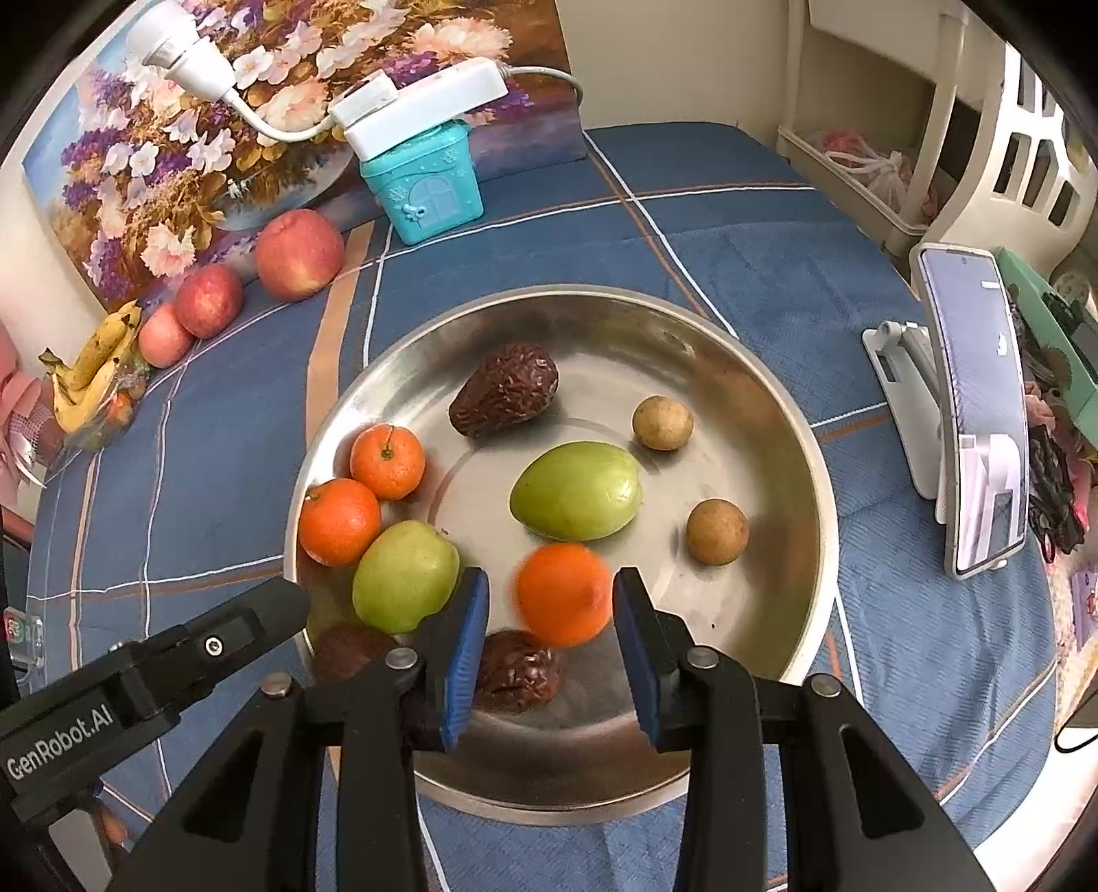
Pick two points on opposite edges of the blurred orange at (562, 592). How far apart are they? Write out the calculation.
Physical size ≈ 3.9 cm
Edges: (562, 543), (562, 648)
Size in pixels = 648 - 543 = 105 px
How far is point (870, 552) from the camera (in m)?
0.149
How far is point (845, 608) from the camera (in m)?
0.142
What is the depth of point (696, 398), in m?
0.184
